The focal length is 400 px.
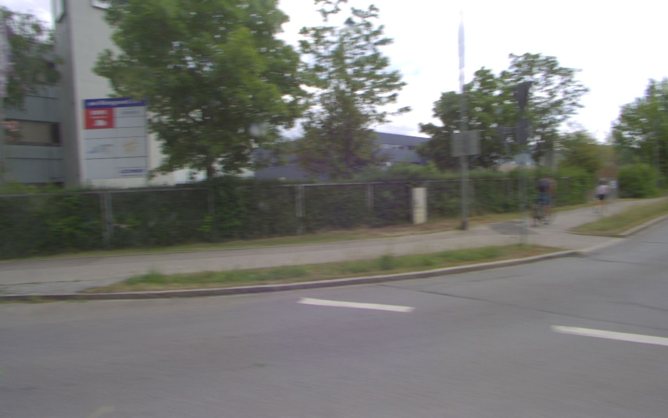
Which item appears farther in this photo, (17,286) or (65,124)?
(65,124)

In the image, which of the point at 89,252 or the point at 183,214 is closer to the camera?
the point at 89,252

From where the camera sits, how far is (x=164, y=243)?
1256cm

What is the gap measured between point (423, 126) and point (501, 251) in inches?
598

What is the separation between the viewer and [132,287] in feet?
22.7

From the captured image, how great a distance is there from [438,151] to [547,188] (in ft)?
28.2

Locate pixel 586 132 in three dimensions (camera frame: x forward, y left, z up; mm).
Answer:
(27923, -18125, 5264)

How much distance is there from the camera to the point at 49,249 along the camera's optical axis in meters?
12.0

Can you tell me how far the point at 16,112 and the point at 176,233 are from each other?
25.9m

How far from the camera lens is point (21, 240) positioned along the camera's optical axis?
1182cm

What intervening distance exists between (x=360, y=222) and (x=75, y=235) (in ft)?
30.2

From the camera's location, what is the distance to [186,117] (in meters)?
14.8

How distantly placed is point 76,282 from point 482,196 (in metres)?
16.7

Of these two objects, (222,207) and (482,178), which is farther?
(482,178)

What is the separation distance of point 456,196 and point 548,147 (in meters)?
10.3

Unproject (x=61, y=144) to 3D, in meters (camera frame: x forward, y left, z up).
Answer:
(31.89, 20.61, 4.69)

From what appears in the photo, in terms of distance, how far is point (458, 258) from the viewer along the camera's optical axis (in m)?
8.22

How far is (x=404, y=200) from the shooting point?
54.9 ft

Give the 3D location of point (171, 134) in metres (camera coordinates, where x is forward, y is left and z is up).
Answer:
(14.88, 5.80, 2.55)

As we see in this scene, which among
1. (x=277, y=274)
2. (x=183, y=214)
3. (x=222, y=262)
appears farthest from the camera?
(x=183, y=214)

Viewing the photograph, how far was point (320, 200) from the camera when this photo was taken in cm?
1483

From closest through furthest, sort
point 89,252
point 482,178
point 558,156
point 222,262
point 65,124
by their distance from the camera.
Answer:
point 222,262 < point 89,252 < point 482,178 < point 558,156 < point 65,124

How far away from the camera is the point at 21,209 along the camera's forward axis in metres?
12.0
